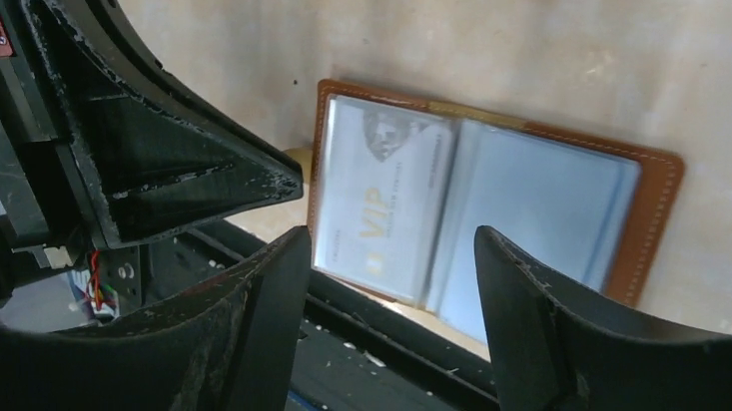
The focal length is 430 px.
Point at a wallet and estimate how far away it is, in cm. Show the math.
Pixel: (430, 167)
Edge pixels: (456, 327), (504, 116)
Apparent size = sqrt((504 - 456)^2 + (327 - 116)^2) = 216 px
Real size ≈ 9.7 cm
Distance = focal length * real size / apparent size = 430 * 9.7 / 216 = 19.3 cm
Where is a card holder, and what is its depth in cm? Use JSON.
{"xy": [654, 167], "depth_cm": 15.3}
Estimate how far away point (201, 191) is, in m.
0.186
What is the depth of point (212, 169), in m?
0.183
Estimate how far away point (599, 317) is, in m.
0.074
